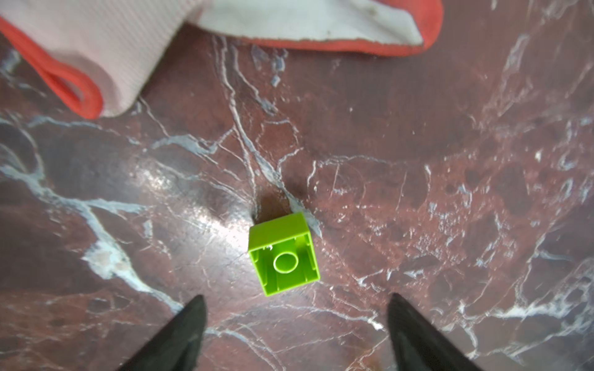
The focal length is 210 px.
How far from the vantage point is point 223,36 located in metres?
0.087

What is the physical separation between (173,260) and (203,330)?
0.048 metres

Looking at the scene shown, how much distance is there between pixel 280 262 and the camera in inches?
4.49

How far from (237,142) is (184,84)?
32mm

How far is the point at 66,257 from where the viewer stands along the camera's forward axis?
11.2 centimetres

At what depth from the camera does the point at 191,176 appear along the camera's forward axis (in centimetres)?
10.7

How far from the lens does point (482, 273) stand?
0.586 ft

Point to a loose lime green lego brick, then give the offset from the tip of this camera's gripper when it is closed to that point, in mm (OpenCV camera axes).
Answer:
(285, 253), offset (-7, -14, 21)

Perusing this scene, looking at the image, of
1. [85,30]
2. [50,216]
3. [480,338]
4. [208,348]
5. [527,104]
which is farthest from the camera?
[480,338]

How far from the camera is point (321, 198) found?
0.409 feet

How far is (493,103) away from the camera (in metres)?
0.120

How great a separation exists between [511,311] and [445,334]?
0.074 m

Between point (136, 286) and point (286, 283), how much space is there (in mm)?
92

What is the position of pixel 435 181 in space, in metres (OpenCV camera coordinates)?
(0.090, -0.002, 0.134)

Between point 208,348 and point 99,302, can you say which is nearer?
point 99,302

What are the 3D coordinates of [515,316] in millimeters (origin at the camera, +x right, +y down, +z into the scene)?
(229, 129, 216)

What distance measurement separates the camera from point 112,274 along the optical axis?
4.73 inches

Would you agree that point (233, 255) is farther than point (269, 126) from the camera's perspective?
Yes
